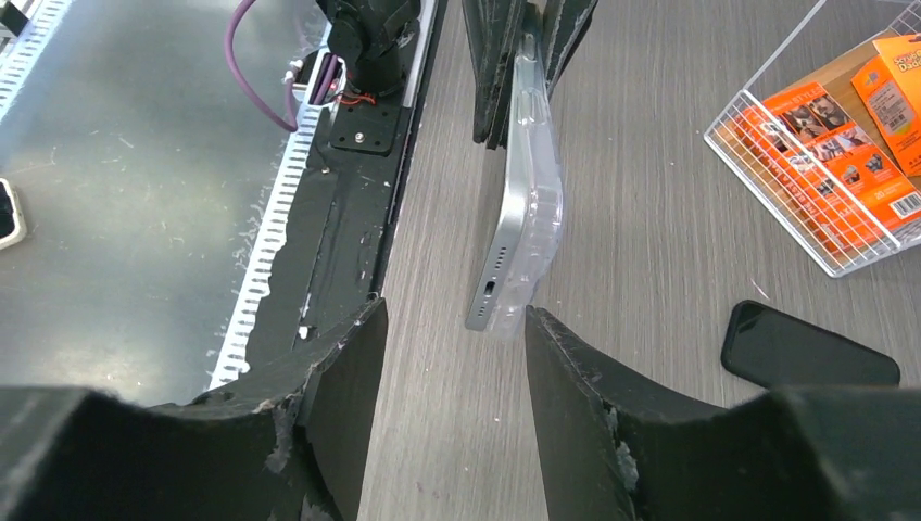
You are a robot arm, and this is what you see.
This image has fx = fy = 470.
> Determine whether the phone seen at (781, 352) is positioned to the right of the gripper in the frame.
yes
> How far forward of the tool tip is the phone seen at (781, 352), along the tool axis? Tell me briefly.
The gripper's remaining advance to be level with the phone seen at (781, 352) is 13.1cm.
